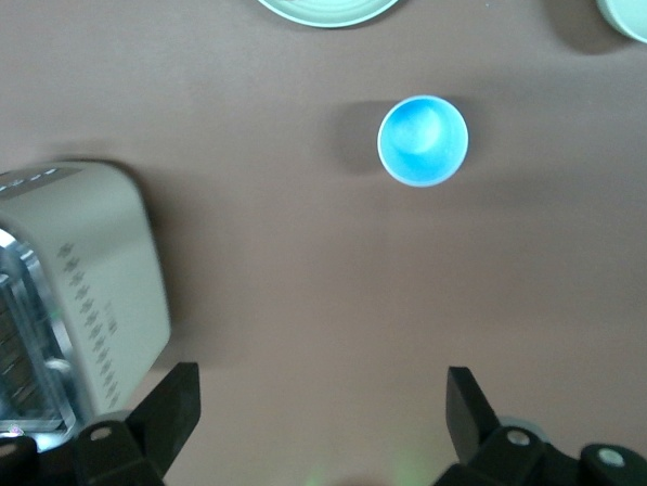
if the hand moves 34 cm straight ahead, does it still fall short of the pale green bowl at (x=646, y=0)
nope
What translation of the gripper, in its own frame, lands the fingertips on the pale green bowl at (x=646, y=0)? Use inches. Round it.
right: 11 in; up: 10 in; forward: 9 in
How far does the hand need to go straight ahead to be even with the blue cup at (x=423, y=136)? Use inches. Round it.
11 in
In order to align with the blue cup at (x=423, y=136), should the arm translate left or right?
right
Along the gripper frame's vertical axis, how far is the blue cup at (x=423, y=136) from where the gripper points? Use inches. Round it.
up: 5 in
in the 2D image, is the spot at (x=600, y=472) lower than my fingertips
yep
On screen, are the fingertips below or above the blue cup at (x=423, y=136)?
below
